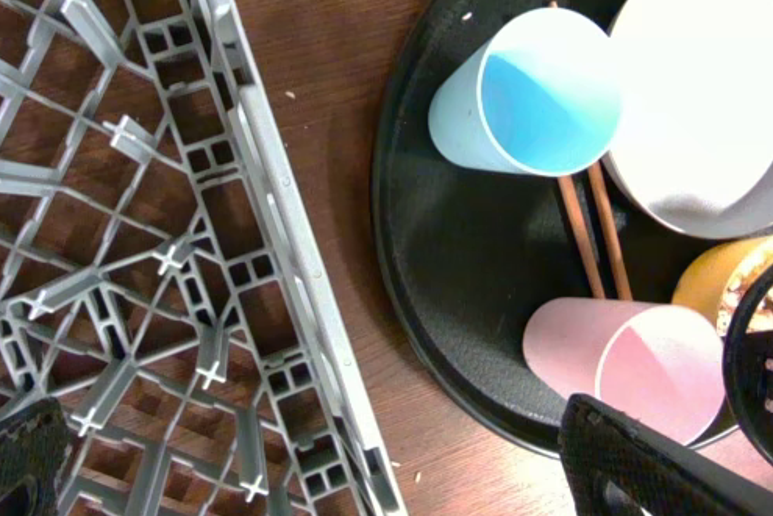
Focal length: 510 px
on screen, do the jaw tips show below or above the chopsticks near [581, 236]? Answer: below
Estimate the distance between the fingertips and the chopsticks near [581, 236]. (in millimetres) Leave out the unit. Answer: 298
